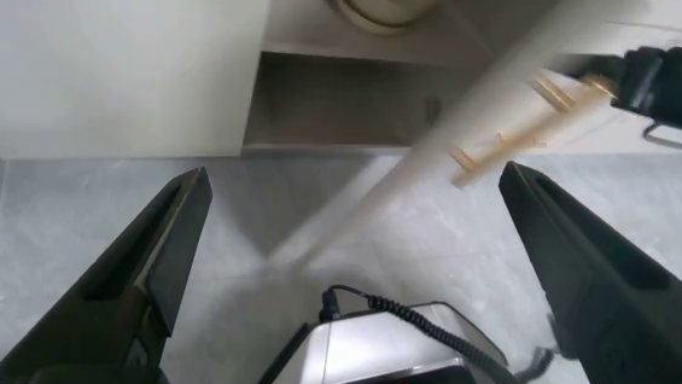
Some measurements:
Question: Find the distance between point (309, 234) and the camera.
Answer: 84.3 centimetres

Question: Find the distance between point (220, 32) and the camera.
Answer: 43.5 centimetres

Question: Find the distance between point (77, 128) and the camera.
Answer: 56.2 centimetres

